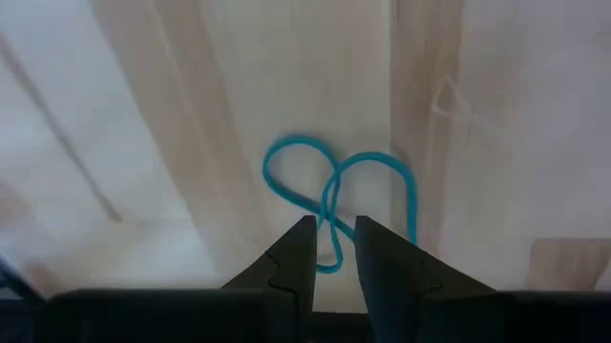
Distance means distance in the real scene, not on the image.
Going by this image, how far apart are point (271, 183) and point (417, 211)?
0.197 ft

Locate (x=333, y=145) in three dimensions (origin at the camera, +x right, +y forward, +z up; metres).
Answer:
(0.010, 0.113, 0.011)

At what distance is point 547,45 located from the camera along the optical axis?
0.279ft

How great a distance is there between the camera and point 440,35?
88 mm

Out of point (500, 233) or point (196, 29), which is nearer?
point (196, 29)

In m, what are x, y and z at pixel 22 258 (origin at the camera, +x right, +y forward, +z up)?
(-0.176, 0.191, -0.052)

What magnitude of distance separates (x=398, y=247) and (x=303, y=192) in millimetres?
56

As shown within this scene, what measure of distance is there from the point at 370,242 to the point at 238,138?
0.206 ft

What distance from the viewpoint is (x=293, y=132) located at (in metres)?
0.113

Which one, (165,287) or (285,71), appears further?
(165,287)

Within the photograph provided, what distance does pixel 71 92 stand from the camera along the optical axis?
0.116 m

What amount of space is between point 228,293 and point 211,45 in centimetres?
8.6

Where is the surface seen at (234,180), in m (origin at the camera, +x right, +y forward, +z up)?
(-0.030, 0.130, -0.002)

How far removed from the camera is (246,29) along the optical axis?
0.309 feet

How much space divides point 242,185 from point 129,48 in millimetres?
63

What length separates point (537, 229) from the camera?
121 millimetres

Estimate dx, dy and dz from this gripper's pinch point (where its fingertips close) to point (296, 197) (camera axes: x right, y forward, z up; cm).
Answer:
(-1.5, 2.0, 0.9)

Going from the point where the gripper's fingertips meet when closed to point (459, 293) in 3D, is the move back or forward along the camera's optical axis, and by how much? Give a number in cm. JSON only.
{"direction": "back", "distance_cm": 5.2}

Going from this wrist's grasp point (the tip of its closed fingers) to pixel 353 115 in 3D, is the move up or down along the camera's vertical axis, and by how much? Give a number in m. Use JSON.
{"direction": "up", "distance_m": 0.039}

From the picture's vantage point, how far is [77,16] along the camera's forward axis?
0.326 ft

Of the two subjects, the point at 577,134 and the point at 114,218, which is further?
the point at 114,218

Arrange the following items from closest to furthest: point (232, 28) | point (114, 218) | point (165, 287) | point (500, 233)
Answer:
point (232, 28) < point (500, 233) < point (114, 218) < point (165, 287)

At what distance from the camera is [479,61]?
0.090 metres

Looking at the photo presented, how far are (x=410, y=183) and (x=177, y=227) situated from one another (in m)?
0.111

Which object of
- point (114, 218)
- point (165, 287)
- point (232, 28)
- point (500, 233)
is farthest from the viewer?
point (165, 287)

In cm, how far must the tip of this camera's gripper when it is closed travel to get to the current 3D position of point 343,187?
2.0

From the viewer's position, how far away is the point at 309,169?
0.121 metres
